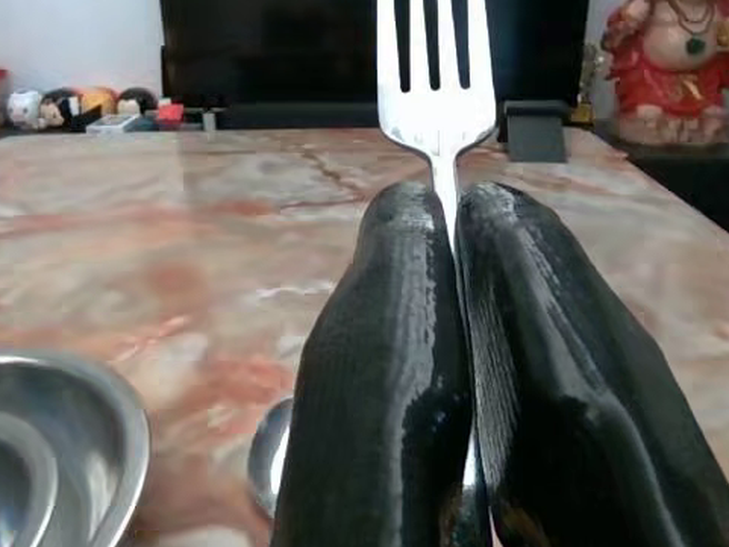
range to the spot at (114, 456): 20.7cm
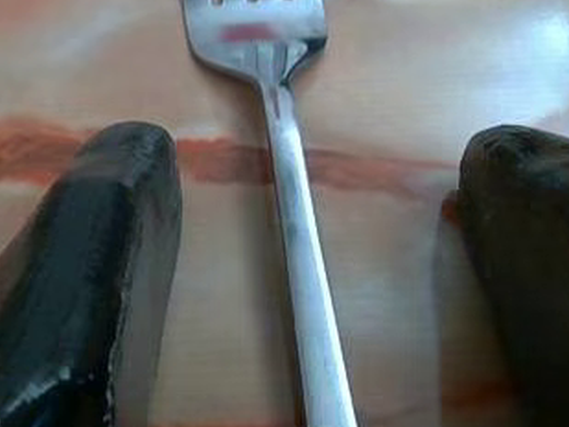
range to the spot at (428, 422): 8.6cm
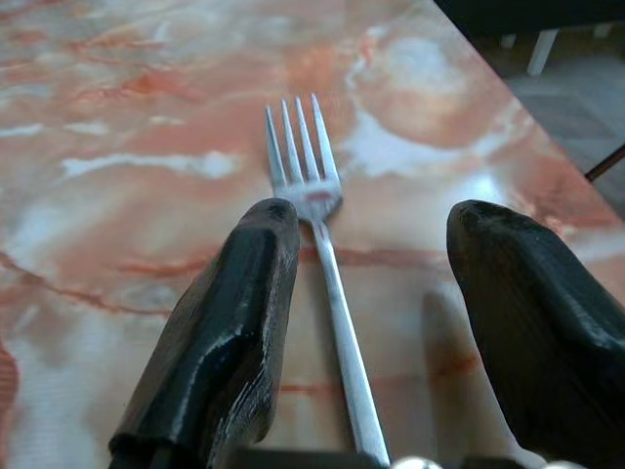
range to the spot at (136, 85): 19.8cm
